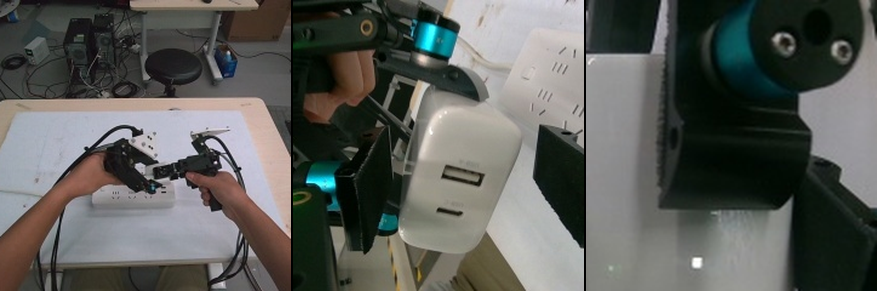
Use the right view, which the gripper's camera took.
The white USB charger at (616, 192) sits 0.091 metres from the camera.
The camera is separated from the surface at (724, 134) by 0.076 metres.
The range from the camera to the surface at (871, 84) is 0.306 metres.
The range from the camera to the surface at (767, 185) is 0.084 metres.
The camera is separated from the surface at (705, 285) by 0.094 metres.
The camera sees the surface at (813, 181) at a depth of 0.096 metres.
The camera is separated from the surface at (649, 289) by 0.091 metres.
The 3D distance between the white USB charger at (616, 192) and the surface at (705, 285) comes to 0.027 metres.
